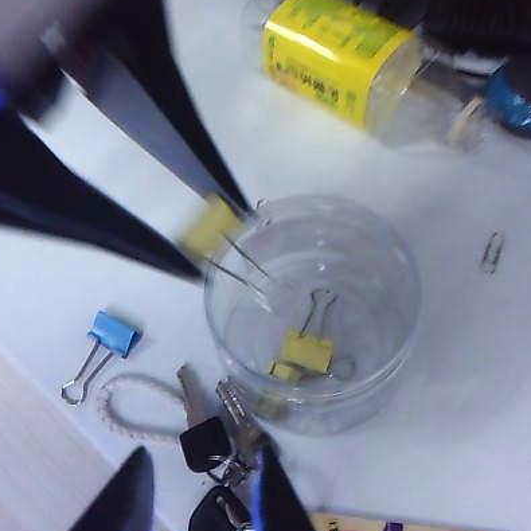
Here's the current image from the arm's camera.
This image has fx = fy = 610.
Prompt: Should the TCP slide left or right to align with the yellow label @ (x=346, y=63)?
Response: right

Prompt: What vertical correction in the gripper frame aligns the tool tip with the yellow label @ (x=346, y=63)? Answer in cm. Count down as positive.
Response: 3.2

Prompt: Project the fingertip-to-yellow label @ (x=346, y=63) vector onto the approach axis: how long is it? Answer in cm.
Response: 29.7

